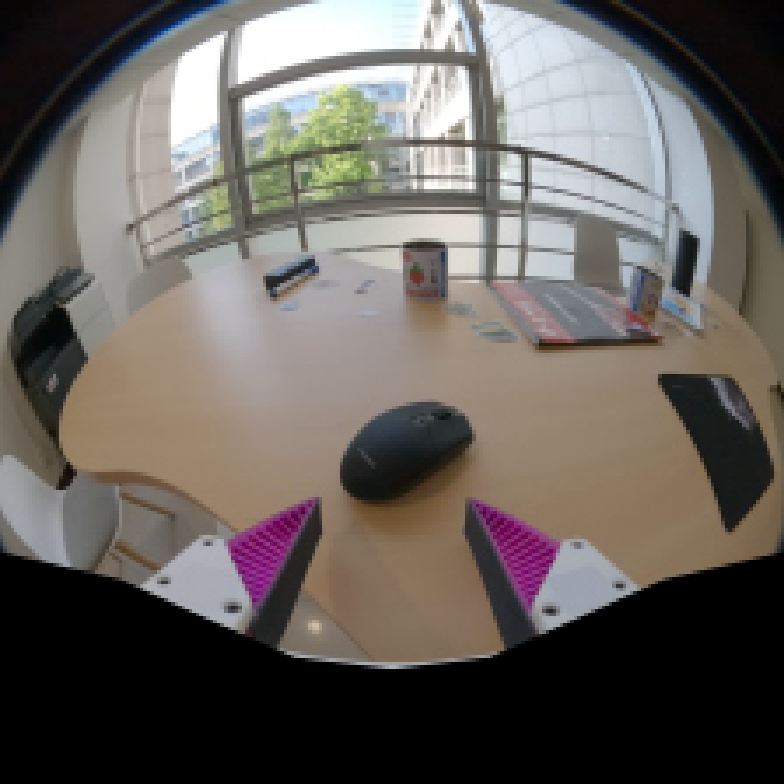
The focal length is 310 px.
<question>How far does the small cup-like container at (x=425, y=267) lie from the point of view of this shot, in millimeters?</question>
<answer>424 millimeters or so.</answer>
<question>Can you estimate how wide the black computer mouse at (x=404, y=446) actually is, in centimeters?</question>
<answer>Somewhere near 6.0 centimeters.</answer>
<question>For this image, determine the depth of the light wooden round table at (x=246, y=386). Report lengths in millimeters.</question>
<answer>Close to 331 millimeters.</answer>
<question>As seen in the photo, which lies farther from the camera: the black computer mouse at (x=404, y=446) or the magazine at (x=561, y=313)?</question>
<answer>The more distant is the magazine.</answer>
